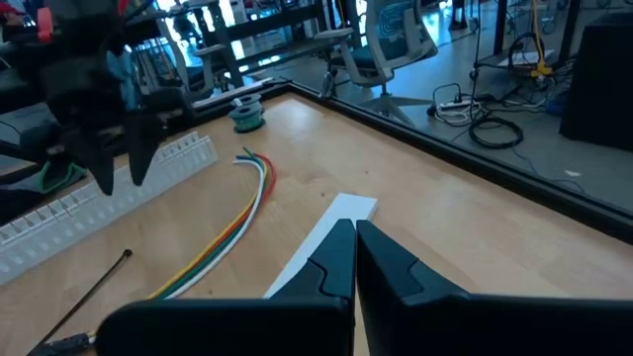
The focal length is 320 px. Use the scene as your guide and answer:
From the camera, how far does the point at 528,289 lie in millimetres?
258

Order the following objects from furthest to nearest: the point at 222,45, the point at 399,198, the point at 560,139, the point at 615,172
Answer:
the point at 222,45 → the point at 560,139 → the point at 615,172 → the point at 399,198

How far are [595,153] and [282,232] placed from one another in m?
1.944

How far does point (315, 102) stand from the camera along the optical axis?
27.95 inches

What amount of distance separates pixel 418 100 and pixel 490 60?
2.804 ft

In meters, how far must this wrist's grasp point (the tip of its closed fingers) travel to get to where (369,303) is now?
0.032

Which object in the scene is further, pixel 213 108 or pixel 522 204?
pixel 213 108

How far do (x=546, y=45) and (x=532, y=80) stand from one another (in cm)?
65.8

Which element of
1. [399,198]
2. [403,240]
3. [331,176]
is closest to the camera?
[403,240]

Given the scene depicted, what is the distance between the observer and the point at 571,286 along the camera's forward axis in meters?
0.253

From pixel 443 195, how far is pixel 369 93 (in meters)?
2.489

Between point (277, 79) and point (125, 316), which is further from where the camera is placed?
point (277, 79)

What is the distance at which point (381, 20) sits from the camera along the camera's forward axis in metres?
1.804

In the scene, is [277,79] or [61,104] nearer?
[61,104]

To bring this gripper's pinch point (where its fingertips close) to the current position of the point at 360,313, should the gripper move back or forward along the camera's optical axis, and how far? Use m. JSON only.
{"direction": "forward", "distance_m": 0.159}

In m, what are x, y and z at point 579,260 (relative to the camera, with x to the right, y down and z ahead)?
(0.223, 0.070, 0.271)

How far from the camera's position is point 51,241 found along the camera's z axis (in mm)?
407

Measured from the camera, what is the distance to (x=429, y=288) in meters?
0.060

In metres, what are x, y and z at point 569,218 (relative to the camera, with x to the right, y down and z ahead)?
(0.247, 0.039, 0.311)

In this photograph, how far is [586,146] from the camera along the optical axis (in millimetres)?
1688

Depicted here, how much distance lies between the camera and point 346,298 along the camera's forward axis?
5.6 centimetres

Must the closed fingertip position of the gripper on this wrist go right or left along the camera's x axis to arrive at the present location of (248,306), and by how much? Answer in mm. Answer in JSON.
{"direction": "left", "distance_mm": 18}

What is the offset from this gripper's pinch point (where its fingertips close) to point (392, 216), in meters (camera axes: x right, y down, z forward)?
(0.071, 0.024, 0.253)

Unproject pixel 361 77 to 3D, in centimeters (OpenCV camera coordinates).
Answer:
(25.4, -62.7, 196.3)

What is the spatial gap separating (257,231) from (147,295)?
13.1cm

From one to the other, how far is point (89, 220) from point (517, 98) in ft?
8.754

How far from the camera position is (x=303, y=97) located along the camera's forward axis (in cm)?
75.8
